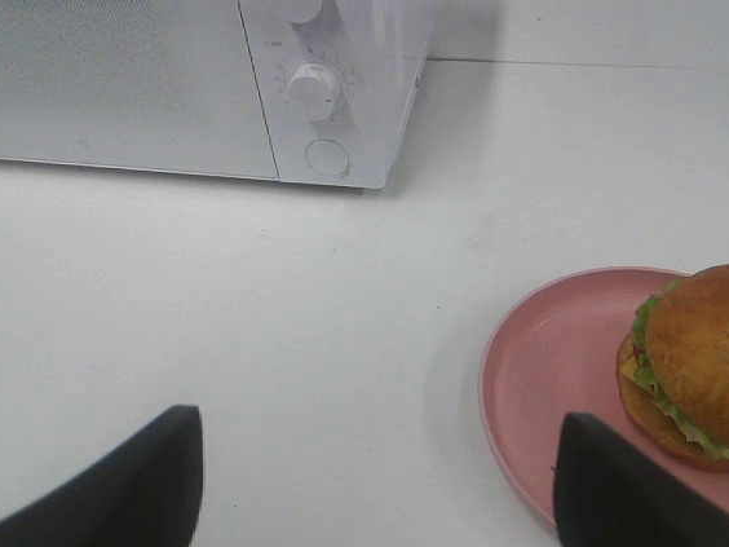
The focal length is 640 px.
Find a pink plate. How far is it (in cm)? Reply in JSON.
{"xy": [549, 354], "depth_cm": 42.0}
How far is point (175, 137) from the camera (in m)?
0.535
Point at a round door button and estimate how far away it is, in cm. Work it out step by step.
Location: (326, 155)
Opposite edges: (306, 158), (348, 158)
Apparent size = 348 - 306 = 42 px
Real size ≈ 3.4 cm
Distance = focal length * real size / apparent size = 640 * 3.4 / 42 = 51.8 cm
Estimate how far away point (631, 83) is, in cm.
63.3
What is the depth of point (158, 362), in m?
0.440
